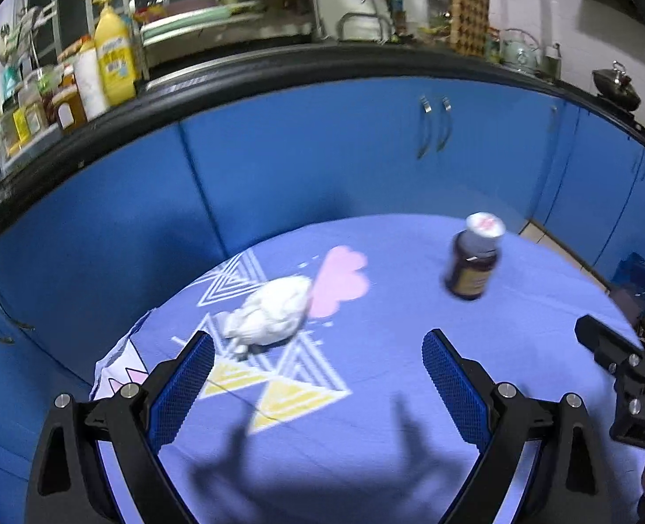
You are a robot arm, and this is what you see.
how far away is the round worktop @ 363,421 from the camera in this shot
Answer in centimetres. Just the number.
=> 15.4
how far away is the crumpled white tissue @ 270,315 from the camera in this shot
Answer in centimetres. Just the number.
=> 19.0
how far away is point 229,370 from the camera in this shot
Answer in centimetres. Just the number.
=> 18.4
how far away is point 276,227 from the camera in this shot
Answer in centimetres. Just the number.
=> 36.3
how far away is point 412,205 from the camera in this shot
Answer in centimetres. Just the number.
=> 49.2
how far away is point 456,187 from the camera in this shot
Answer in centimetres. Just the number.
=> 54.1
